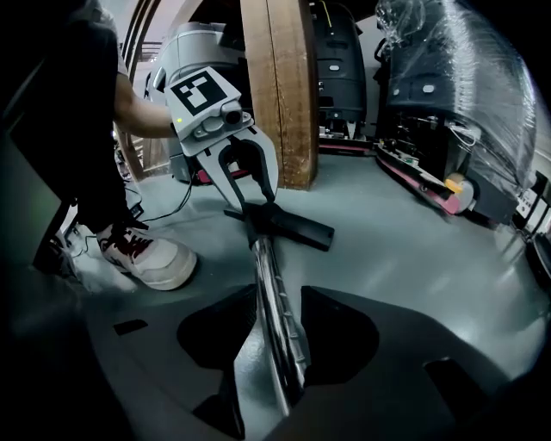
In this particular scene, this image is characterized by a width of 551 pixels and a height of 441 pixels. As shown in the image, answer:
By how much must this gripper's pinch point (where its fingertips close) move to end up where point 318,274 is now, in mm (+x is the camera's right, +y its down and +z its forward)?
(70, 27, 80)

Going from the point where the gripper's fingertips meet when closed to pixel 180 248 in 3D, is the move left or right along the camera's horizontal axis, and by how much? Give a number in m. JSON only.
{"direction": "left", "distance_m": 0.160}

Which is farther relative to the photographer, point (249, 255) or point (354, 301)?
point (249, 255)

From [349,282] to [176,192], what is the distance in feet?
2.33

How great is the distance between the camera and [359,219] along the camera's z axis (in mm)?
271

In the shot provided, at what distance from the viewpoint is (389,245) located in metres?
0.21

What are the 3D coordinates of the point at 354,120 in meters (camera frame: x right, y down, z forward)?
(0.464, -0.614, 0.594)

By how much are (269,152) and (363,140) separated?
2.780 ft

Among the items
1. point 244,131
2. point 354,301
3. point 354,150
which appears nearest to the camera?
point 354,301

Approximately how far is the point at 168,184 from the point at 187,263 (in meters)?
0.73

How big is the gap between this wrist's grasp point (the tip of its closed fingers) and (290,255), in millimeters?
116

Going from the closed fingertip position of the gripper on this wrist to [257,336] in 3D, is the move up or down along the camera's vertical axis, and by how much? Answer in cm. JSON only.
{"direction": "down", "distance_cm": 8.7}

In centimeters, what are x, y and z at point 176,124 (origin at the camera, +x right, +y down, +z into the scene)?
(-11.2, -11.0, 10.4)

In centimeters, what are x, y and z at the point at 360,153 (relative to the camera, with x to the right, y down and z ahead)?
(53.5, -44.1, 69.7)

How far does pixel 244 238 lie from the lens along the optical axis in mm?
259

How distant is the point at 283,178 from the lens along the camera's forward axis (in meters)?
0.38

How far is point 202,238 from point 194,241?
22 mm

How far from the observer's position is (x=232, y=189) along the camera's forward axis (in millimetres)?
154

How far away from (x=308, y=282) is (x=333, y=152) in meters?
0.82

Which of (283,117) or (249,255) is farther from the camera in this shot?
(283,117)

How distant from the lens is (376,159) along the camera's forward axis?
65.0cm

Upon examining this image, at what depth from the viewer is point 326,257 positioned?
207 mm

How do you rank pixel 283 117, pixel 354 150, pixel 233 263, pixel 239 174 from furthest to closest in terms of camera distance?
pixel 354 150
pixel 239 174
pixel 283 117
pixel 233 263

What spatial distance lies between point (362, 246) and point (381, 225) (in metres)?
0.10

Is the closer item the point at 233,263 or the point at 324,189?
the point at 233,263

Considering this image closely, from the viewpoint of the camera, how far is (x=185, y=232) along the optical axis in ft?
0.94

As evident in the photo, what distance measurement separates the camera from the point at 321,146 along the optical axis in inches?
27.81
